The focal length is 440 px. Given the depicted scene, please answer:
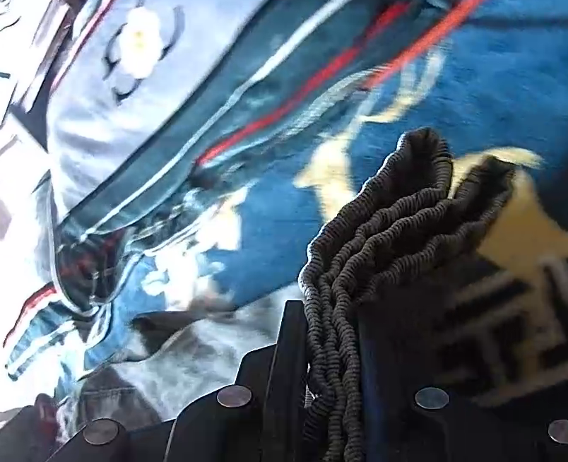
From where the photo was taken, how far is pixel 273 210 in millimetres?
355

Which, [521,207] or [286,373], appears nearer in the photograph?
[286,373]

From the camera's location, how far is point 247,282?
1.181 feet

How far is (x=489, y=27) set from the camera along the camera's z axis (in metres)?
0.22

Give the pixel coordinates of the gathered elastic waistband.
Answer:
(386, 224)

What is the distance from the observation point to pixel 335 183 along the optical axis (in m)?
0.30

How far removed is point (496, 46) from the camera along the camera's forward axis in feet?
0.71

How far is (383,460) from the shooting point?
6.6 centimetres

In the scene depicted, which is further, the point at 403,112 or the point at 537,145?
the point at 403,112

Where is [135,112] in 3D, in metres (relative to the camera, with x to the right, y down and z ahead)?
(-0.184, -0.142, 0.499)

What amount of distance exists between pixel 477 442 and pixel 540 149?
0.17 metres

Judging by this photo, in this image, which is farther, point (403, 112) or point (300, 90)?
point (300, 90)

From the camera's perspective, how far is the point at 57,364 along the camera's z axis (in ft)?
2.51

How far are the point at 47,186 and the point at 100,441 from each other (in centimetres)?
78.4

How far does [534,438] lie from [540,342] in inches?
4.66

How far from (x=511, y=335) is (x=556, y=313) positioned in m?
0.02

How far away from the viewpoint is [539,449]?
0.202 feet

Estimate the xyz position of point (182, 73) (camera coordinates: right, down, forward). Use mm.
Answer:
(-110, -165, 433)
